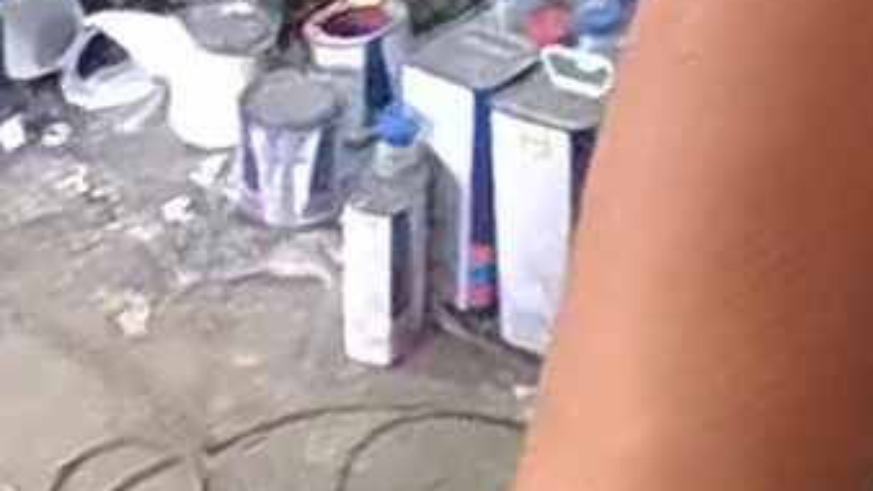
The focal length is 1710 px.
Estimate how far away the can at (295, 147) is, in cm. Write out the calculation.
Edge pixels: (291, 66), (283, 230)
True size ≈ 17.1 cm
Size in the image = sqrt((291 - 283)^2 + (230 - 66)^2) = 164 px
Depth = focal length * true size / size in the image = 1710 * 17.1 / 164 = 178.3 cm
